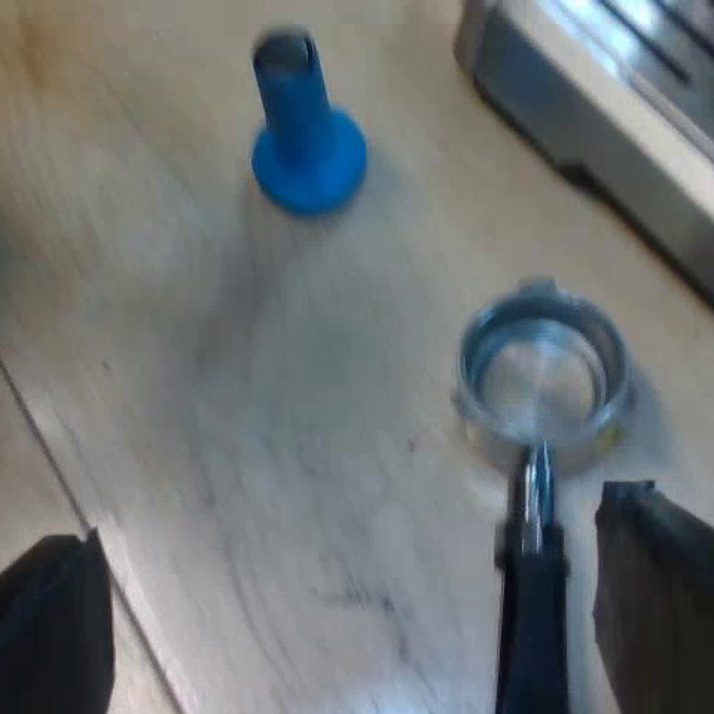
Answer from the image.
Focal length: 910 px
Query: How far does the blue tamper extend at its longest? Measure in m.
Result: 0.08
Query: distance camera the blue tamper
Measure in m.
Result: 0.36
